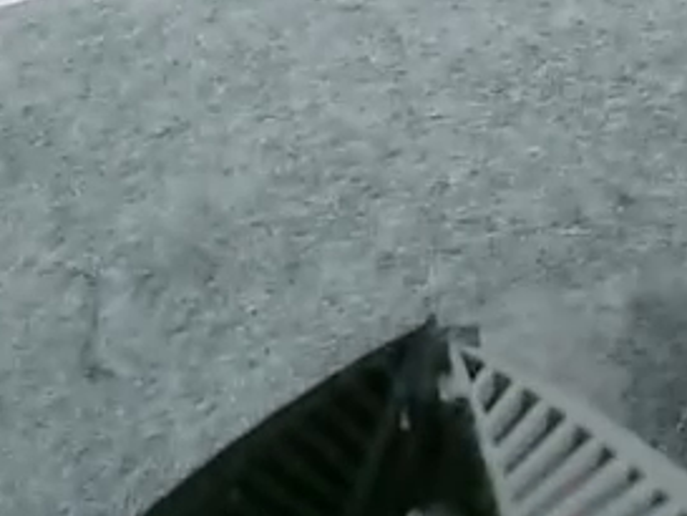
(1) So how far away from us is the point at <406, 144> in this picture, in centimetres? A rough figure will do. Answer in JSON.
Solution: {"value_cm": 33}
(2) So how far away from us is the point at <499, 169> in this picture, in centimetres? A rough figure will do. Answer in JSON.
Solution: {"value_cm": 31}
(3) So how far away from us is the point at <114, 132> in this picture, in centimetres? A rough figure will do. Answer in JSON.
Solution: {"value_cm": 38}
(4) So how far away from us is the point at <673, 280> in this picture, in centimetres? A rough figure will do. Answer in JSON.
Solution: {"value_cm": 26}
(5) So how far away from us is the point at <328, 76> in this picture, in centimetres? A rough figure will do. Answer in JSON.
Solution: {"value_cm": 37}
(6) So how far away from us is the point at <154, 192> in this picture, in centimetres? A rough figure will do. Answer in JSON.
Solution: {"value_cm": 35}
